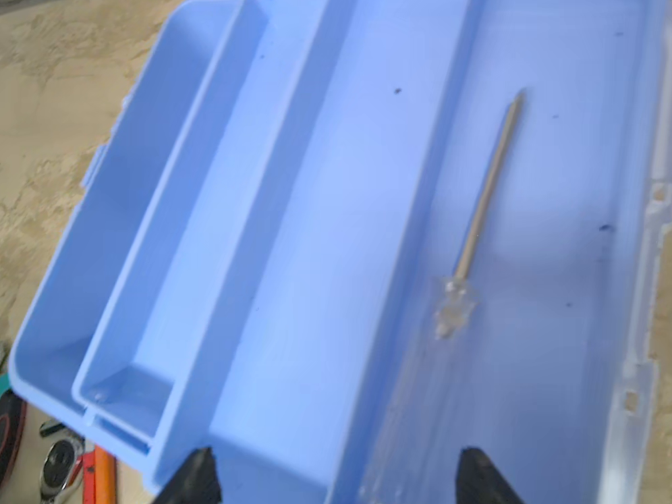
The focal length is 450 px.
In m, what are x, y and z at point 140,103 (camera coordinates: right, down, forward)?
(-0.140, -0.100, 0.323)

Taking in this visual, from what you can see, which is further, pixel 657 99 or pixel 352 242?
pixel 352 242

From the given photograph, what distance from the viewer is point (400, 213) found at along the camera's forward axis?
0.547 ft

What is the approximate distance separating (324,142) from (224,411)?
10.6 cm

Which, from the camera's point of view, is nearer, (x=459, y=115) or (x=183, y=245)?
(x=459, y=115)

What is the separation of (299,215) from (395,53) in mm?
78

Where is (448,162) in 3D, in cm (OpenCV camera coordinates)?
(4.2, -3.1, 16.7)

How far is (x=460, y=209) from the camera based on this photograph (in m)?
0.16

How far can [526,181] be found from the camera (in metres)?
0.15

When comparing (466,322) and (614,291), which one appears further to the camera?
(466,322)

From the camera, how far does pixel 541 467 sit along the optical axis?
0.12m

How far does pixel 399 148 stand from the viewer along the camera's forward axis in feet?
0.58

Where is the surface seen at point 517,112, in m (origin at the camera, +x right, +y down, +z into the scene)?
(0.065, -0.047, 0.160)

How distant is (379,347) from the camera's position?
14.3 cm

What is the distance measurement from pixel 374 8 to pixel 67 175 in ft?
1.19

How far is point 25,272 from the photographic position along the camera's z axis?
1.358 feet

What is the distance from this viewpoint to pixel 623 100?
0.485 ft

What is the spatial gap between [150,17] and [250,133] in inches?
12.17

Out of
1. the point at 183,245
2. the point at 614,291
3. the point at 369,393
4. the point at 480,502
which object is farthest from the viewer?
the point at 183,245

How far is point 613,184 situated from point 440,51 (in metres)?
0.08

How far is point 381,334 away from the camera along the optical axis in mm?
143

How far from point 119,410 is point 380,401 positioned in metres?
0.13

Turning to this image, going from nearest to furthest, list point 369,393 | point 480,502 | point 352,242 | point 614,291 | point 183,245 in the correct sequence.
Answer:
point 480,502 → point 614,291 → point 369,393 → point 352,242 → point 183,245
